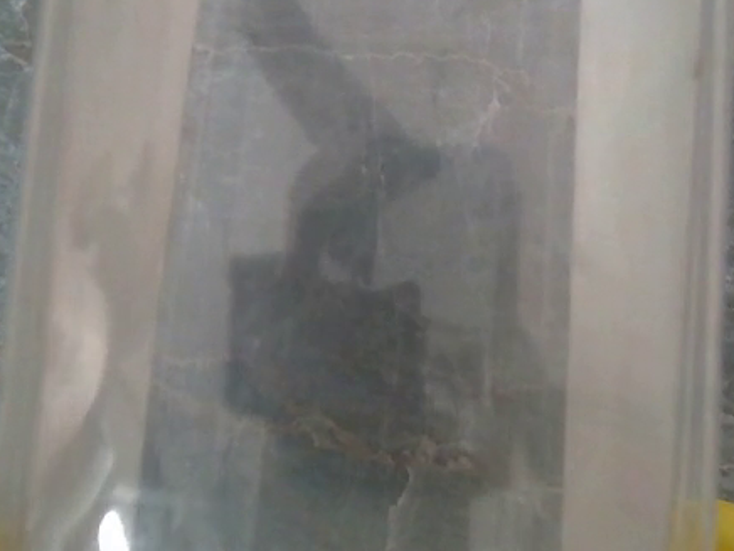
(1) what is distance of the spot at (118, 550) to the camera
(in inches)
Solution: 4.2 inches.
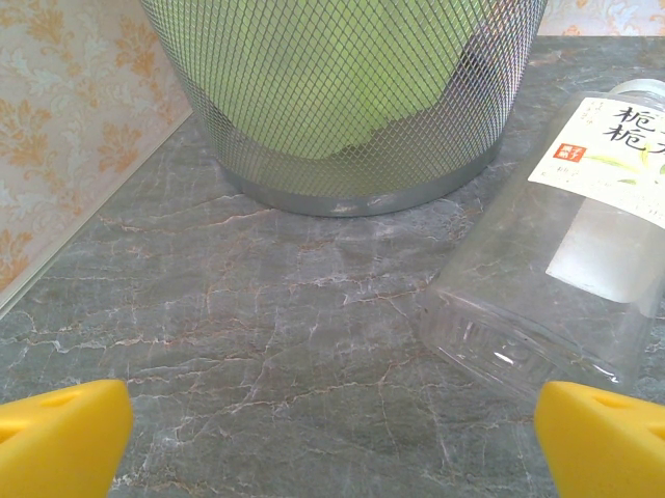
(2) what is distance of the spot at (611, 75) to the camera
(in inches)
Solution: 12.1 inches.
